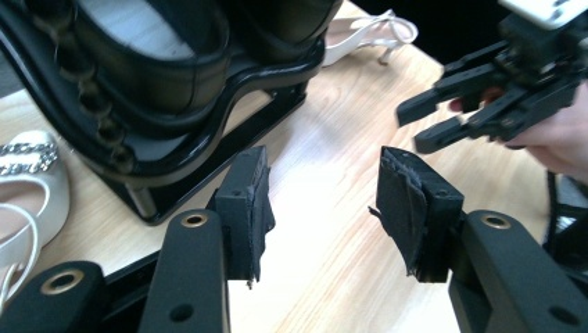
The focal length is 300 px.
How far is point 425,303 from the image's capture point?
32.9cm

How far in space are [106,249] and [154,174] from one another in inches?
4.75

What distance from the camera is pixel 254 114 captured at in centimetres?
39.1

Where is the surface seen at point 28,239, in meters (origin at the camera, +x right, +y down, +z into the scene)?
(-0.203, 0.056, 0.229)

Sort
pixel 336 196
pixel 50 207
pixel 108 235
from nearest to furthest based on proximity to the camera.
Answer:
1. pixel 50 207
2. pixel 108 235
3. pixel 336 196

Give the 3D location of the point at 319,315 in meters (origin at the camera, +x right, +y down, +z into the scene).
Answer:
(0.025, 0.149, 0.299)

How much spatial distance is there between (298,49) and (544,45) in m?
0.195

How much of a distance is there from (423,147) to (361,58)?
1.021ft

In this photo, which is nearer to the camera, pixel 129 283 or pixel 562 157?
pixel 129 283

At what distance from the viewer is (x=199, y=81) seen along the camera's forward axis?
0.178 metres

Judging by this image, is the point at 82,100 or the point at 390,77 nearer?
the point at 82,100

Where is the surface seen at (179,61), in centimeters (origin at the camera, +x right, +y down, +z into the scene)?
(-6.3, -5.8, 16.6)

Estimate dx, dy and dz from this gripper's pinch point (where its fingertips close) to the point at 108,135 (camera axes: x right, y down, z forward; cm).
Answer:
(-12.4, -2.1, 7.2)

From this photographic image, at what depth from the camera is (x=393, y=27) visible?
0.437 metres

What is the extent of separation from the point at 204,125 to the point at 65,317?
0.208 m

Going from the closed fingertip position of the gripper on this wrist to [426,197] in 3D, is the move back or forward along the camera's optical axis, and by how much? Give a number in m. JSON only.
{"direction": "back", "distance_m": 0.033}

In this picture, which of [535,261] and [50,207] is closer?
[535,261]

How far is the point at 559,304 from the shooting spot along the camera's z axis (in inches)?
1.94

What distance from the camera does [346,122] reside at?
435mm

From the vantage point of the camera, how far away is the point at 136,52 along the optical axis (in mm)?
161

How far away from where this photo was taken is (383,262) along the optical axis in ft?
1.120

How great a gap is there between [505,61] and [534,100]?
4.8 cm

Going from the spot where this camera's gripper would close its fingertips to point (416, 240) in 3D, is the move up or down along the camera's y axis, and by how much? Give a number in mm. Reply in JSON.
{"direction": "down", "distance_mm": 18}

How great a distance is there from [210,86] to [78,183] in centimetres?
21.9

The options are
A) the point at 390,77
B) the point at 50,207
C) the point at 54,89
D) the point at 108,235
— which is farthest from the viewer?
the point at 390,77

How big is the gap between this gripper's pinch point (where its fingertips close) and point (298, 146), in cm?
28.6

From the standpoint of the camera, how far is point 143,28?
0.222m
